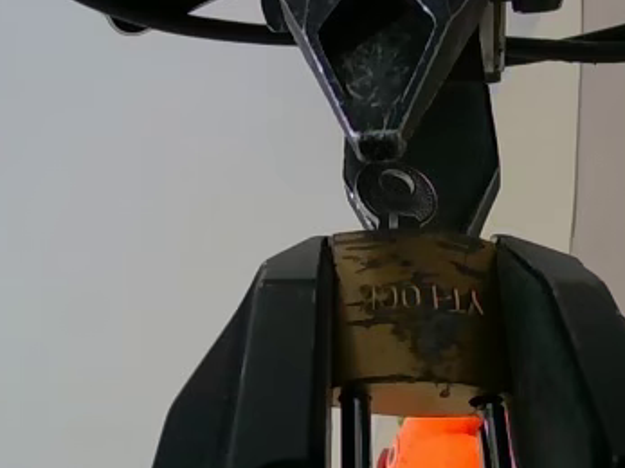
Report the depth value at the brass padlock located at [416, 314]. Answer: 9.2 centimetres
From this vantage point, how far off is the small silver key located at [395, 189]? Answer: 10.2 centimetres
Distance of pixel [240, 328] from the lens? Answer: 7.7 centimetres
Please verify whether the lens is less than 4 centimetres from pixel [323, 243]. Answer: no
Pixel [191, 33] is how far from the camera? Answer: 18.6 centimetres
Camera-to-pixel [314, 267] range? Answer: 8.9 centimetres
Am I right that pixel [364, 56] is closer to the camera than pixel [265, 429], or not? Answer: no
